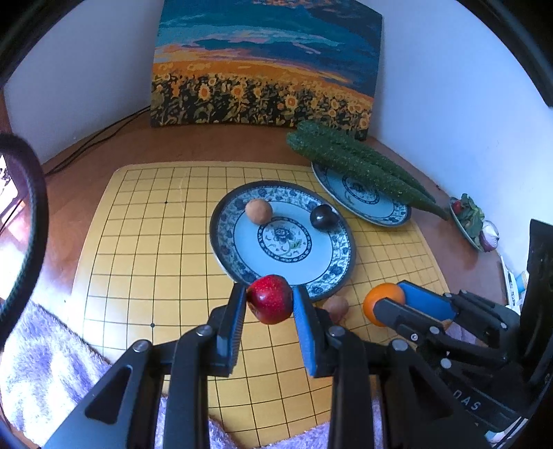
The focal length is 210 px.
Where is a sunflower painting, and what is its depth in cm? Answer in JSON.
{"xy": [281, 63], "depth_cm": 30.9}
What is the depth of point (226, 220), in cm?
20.7
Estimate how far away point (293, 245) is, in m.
0.211
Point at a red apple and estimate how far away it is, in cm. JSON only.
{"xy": [269, 295], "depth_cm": 11.7}
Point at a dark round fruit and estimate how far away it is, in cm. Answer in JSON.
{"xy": [323, 219], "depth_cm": 21.4}
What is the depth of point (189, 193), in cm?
23.1
